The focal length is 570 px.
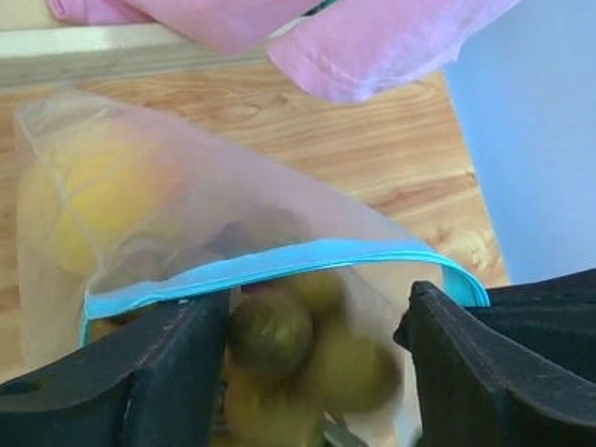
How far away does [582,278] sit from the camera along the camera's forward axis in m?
0.163

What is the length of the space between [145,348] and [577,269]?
68.1 cm

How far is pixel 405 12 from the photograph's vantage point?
0.237 m

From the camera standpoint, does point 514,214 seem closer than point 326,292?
No

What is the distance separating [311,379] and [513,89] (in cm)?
61.6

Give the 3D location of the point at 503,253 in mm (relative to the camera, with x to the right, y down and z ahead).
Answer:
(267, 39, 733)

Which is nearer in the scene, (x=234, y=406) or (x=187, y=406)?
(x=187, y=406)

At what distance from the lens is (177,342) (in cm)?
9.9

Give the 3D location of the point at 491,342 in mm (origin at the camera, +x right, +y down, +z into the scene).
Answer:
(33, 21, 97)

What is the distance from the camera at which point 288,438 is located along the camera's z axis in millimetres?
148

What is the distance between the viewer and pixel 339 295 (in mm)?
162

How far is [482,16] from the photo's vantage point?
24.1 centimetres

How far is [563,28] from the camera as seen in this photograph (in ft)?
2.025

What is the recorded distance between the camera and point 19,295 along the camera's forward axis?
330mm

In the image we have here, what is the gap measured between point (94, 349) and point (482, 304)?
114 mm

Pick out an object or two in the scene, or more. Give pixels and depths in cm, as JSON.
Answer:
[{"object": "zipper", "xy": [282, 262], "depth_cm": 13.3}]

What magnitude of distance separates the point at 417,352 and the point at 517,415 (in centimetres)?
6.7

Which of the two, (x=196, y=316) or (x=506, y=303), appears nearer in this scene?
(x=196, y=316)
